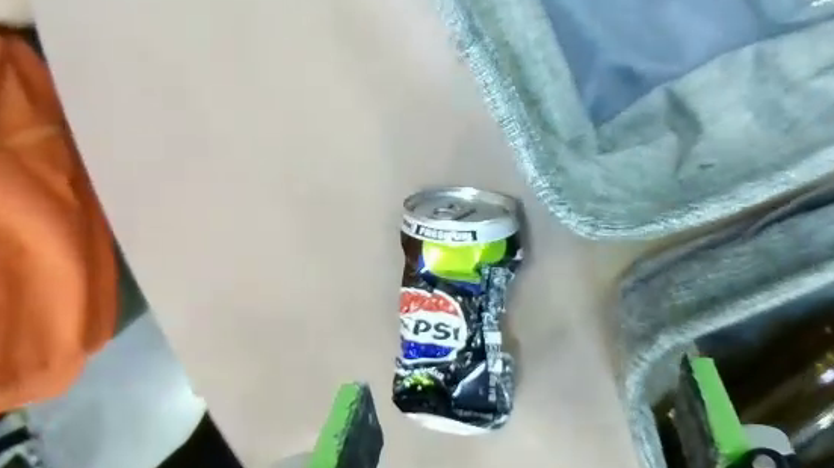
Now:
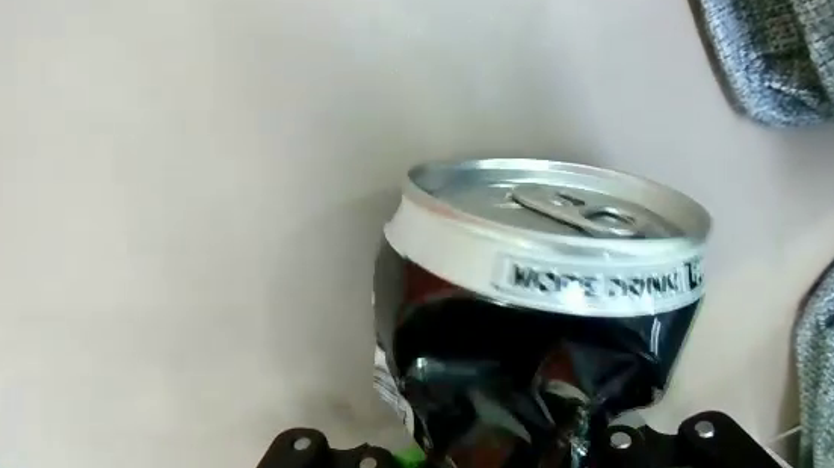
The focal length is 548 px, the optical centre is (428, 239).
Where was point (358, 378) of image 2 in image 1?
[373, 308]
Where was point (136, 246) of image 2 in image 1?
[273, 241]
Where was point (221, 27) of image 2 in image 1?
[305, 146]
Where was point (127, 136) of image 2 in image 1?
[268, 191]
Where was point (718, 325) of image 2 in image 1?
[556, 294]
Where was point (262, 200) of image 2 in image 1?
[327, 221]
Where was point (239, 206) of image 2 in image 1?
[318, 224]
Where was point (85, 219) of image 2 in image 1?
[248, 228]
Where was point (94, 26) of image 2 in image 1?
[248, 140]
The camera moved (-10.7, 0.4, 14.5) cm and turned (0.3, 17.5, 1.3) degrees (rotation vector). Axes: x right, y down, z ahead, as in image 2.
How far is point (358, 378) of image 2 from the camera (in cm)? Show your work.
In image 1: (373, 308)
Lens distortion: small
Corrected for the turn = (373, 308) rotated by (-0.3, -17.5, -1.3) degrees = (195, 320)
Parallax in x = 195 - 358 = -163 px
Pixels from centre = 195 - 428 = -233 px
Depth = (focal length * move right - pixels from centre * move ahead) / parallax = (548 * (-10.7) - (-233) * 14.5) / (-163) = (-5863.6 - (-3378.5)) / (-163) = -2485.1 / (-163) = 15.2 cm
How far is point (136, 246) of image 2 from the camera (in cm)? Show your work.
In image 1: (273, 241)
Lens distortion: too large to triangulate
Estimated depth: about 14.3 cm
